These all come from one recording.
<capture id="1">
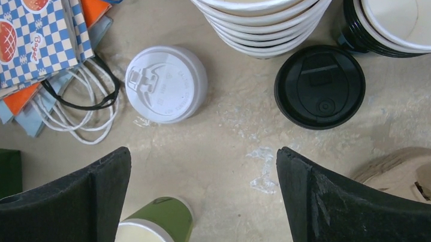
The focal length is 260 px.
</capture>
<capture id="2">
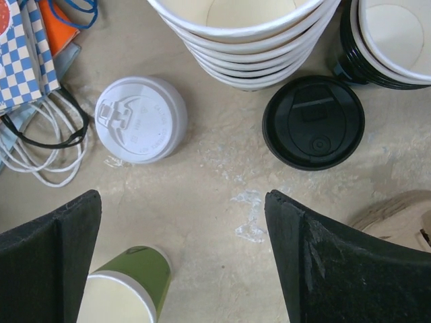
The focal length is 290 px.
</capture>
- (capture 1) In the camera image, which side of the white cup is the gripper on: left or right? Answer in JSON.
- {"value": "left"}
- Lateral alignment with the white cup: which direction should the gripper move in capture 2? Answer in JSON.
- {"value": "right"}
